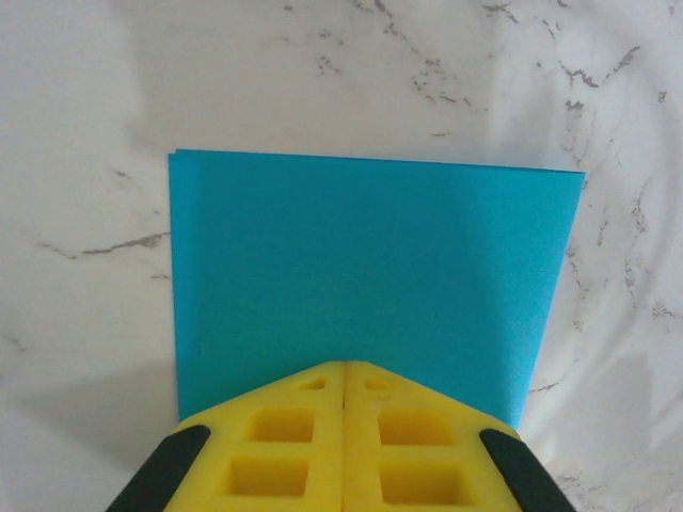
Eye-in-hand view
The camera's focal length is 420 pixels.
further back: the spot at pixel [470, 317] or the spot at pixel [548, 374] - the spot at pixel [548, 374]
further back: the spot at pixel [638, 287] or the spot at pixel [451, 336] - the spot at pixel [638, 287]
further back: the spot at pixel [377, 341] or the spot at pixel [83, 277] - the spot at pixel [377, 341]
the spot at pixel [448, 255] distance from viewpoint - 9.3 cm
